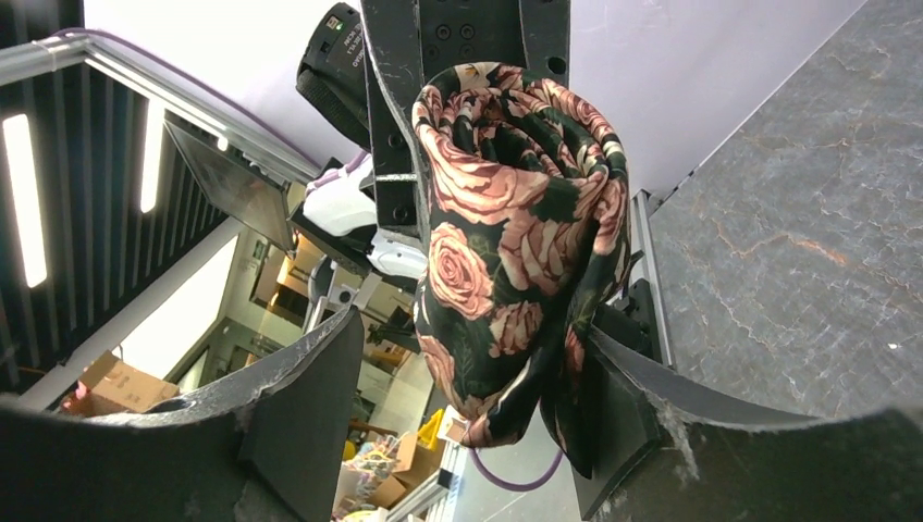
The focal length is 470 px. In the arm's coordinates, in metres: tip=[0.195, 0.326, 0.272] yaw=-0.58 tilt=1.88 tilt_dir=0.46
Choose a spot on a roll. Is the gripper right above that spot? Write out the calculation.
Roll: at (512, 208)
Going straight down, the gripper lands: below the picture
Offset right in the picture ≈ 0.042 m
Offset up in the picture ≈ -0.046 m (measured in the arm's xy plane; from this camera angle, the point appears above the landing spot)
Picture right, in the arm's axes = (cos(yaw), sin(yaw)) = (cos(-0.58), sin(-0.58)) = (0.836, -0.548)
Picture up, in the arm's axes = (-sin(yaw), cos(yaw)) = (0.548, 0.836)
Move = offset right × picture right + offset up × picture up = 0.042 × (0.836, -0.548) + (-0.046) × (0.548, 0.836) = (0.010, -0.061) m
Goal = tip + move = (0.195, 0.326) + (0.010, -0.061) = (0.205, 0.265) m
Distance to move = √(0.010² + (-0.061)²) = 0.062 m
Lined up (within 0.02 m)? 0.062 ≥ 0.02, so no
